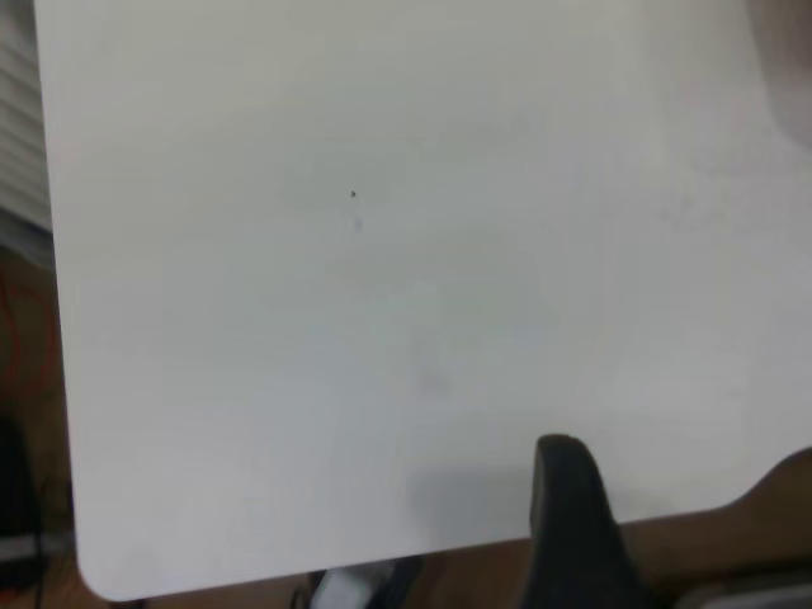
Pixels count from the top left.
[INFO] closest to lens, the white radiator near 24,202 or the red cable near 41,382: the white radiator
